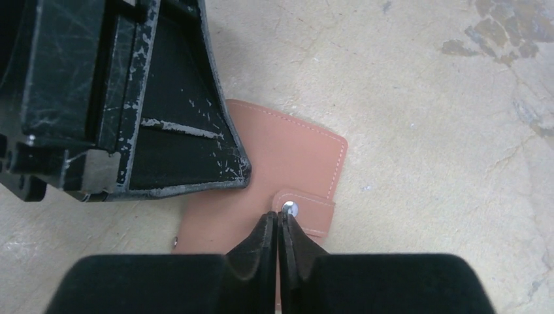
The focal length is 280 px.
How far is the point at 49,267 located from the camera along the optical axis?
6.03 inches

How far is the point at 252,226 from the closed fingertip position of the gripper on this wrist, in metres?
0.024

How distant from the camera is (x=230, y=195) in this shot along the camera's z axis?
0.166 metres

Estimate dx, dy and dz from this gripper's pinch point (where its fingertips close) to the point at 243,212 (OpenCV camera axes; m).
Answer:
(-0.020, -0.005, 0.020)

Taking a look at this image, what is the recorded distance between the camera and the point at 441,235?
0.198m

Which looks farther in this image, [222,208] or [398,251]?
[398,251]

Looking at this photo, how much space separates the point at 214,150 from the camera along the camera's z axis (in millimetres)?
130

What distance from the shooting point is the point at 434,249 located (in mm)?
195

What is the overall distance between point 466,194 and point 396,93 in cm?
9.0

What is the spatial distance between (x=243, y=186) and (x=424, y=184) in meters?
0.130

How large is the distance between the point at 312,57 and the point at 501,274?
0.206 meters

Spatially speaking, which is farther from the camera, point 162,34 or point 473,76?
point 473,76

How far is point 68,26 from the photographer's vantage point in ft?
0.199

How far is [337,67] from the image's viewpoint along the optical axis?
0.200 meters

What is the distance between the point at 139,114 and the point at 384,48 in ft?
0.610

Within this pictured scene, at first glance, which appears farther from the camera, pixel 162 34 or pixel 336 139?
pixel 336 139

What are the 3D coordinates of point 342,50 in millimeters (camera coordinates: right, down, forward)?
(43, -78, 202)

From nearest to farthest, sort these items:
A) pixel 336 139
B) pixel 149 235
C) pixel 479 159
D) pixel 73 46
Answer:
1. pixel 73 46
2. pixel 149 235
3. pixel 336 139
4. pixel 479 159

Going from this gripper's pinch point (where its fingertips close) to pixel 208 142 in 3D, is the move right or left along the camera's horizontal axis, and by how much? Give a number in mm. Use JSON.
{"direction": "left", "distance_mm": 31}

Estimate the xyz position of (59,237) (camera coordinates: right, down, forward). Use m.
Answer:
(-0.124, 0.043, 0.156)

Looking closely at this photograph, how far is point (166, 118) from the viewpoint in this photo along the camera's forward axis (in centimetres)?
10.5

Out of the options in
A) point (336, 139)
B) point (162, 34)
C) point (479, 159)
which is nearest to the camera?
point (162, 34)

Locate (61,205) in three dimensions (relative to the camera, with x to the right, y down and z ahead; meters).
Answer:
(-0.124, 0.026, 0.158)

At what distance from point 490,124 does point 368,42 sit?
11.5 centimetres

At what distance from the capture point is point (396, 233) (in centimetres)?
19.2

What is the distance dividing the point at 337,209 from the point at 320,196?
0.017m

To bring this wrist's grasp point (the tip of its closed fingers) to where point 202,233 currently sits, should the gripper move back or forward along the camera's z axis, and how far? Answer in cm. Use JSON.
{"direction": "forward", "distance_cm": 1.8}
